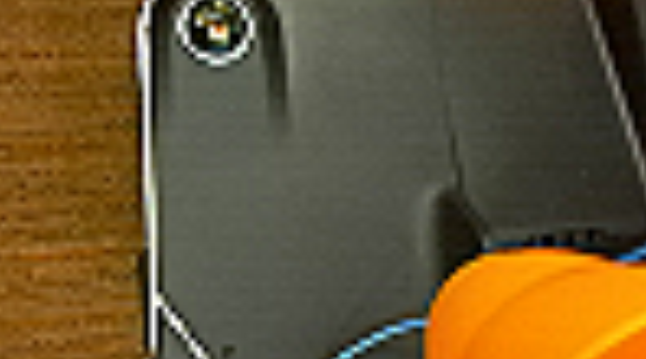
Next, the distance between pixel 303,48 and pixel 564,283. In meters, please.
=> 0.351 meters.
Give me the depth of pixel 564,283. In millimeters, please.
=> 138 millimeters.
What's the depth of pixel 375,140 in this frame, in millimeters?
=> 449 millimeters.
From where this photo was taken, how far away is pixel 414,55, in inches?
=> 18.5 inches.
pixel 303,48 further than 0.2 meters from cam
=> Yes.
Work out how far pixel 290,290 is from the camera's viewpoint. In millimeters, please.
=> 412 millimeters.
